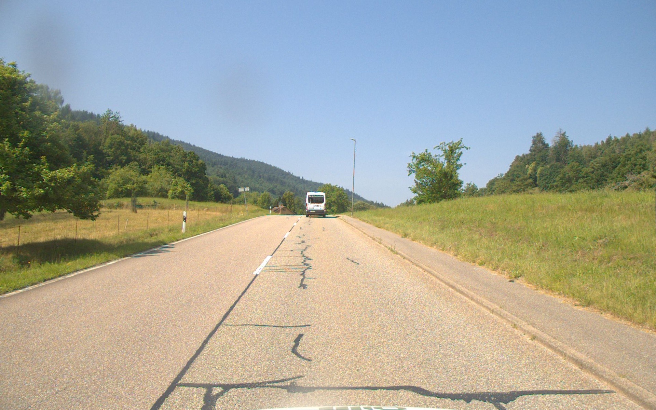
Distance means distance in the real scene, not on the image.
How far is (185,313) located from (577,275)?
625 centimetres

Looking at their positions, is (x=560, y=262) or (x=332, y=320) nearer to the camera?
(x=332, y=320)

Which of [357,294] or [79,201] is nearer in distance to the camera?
[357,294]

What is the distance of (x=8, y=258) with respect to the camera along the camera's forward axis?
49.2 feet

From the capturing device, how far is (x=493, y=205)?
69.8ft

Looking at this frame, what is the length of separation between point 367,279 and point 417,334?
4727mm

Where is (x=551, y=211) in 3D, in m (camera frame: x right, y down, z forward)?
(6.05, 0.25, 15.30)

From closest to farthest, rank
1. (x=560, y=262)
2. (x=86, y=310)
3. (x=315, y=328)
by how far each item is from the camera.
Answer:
(x=315, y=328), (x=86, y=310), (x=560, y=262)

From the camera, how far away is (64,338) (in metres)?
6.39

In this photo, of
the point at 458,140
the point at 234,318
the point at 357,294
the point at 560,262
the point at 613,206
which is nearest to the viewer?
the point at 234,318

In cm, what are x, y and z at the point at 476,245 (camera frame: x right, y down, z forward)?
(387, 113, 1492)

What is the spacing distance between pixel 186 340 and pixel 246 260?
28.1 feet

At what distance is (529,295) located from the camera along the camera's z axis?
8.98 meters

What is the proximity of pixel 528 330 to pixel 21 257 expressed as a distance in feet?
43.5

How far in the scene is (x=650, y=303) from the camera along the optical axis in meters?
6.99

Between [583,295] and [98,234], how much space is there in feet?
66.3

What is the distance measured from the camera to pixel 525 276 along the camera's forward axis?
10.7 m

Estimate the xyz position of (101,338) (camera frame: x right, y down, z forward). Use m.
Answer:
(-2.66, 1.50, 6.33)

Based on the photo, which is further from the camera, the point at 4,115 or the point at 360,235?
the point at 360,235

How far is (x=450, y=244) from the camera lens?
16910mm

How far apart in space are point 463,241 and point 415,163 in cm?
3840

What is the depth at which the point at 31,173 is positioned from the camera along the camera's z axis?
14.1 metres

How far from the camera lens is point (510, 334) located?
6.56 meters
